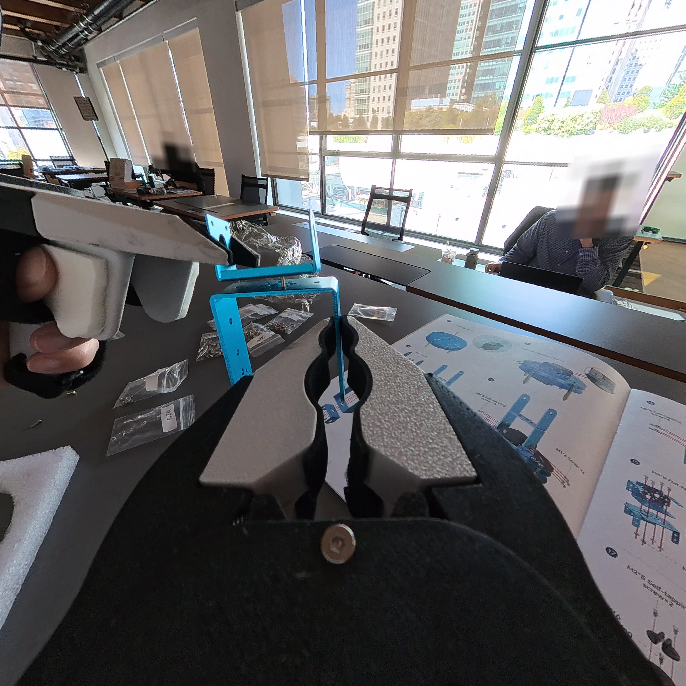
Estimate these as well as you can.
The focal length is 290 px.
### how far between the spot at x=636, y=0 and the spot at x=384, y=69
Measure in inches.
It's about 80.9 in.

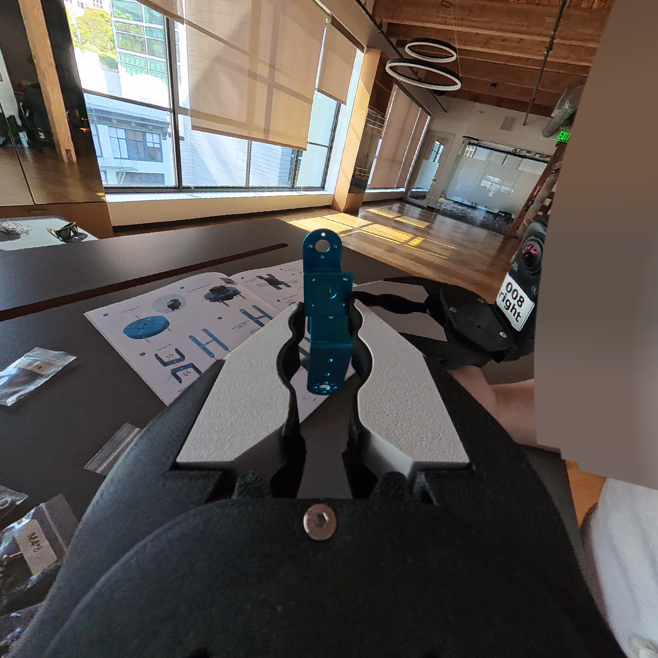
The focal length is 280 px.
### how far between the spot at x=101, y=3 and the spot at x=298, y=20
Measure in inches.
It's about 95.1 in.

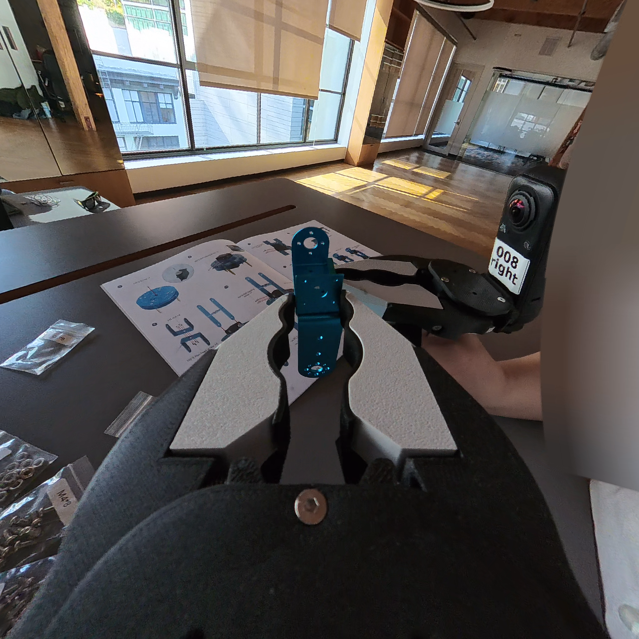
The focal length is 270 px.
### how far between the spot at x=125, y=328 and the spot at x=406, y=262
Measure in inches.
It's about 11.8 in.

